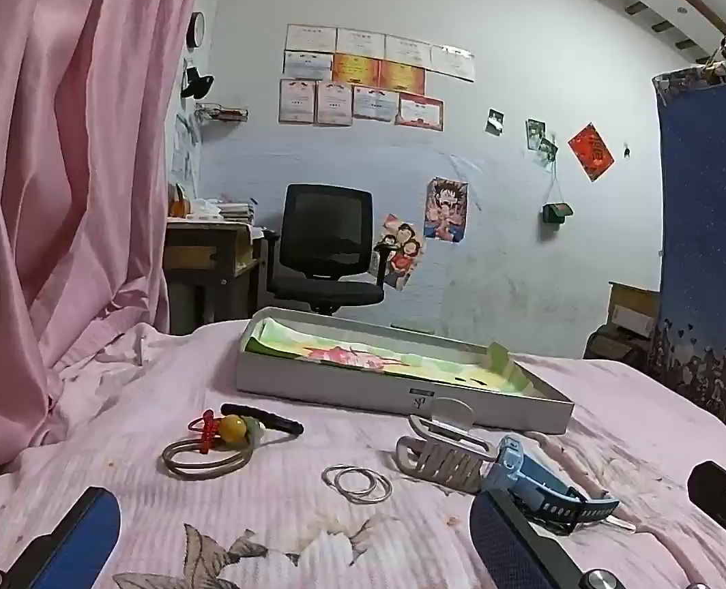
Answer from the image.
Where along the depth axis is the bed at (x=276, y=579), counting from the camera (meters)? I'd estimate 0.131 meters.
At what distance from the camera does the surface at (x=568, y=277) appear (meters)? Estimated at 2.600 meters.
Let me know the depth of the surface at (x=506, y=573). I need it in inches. 3.2 inches from the camera.
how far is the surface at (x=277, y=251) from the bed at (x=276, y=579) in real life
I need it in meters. My estimate is 2.000 meters.
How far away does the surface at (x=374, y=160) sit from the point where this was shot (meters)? Roughly 2.327 meters from the viewpoint.
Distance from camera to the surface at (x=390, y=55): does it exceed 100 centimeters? Yes
